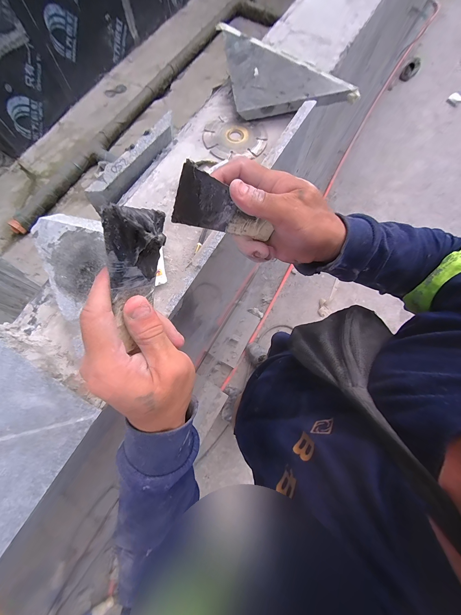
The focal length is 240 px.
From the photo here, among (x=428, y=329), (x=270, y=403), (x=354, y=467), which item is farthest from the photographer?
(x=270, y=403)

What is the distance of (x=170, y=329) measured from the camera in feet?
0.65

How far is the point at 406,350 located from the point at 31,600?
1.84 metres

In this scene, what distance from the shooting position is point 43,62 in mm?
1556

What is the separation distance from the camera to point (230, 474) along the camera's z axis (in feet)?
4.21

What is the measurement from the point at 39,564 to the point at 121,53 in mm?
3389

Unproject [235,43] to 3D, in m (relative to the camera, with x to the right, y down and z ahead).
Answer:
(0.009, -0.462, 0.418)

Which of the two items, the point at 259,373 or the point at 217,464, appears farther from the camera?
the point at 217,464

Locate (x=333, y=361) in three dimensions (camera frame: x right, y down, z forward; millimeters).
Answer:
(123, 65, 286)

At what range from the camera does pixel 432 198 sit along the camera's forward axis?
5.550ft

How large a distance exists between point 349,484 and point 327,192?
1.83m

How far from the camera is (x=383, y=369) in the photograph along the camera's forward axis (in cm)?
25.0

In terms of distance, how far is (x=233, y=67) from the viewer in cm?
40.9

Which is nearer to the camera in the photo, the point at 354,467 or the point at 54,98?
the point at 354,467

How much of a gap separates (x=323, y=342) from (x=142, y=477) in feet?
0.82

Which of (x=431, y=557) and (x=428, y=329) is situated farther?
(x=428, y=329)

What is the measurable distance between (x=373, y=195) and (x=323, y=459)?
2062mm

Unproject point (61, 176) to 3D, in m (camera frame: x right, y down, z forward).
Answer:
(-1.114, -0.865, 1.579)

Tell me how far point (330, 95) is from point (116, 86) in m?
2.23

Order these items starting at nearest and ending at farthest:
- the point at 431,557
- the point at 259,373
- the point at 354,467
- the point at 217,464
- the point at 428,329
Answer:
the point at 431,557, the point at 354,467, the point at 428,329, the point at 259,373, the point at 217,464

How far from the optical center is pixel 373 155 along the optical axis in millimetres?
1787

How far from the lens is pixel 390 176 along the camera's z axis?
5.789ft

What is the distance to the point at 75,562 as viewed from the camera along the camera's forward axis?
1224mm
